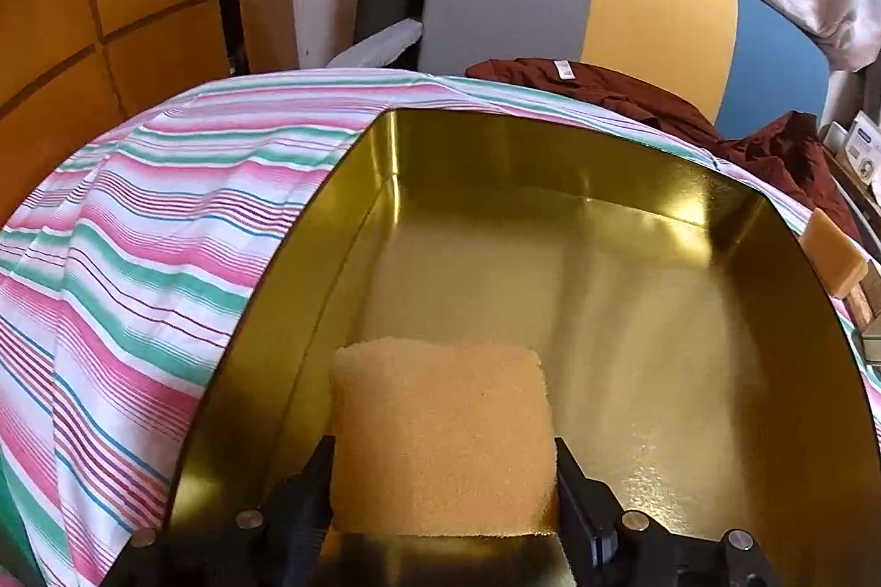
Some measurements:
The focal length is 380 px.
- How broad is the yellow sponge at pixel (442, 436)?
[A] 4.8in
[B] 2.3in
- [B] 2.3in
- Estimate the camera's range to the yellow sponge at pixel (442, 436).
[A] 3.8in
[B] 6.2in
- [A] 3.8in
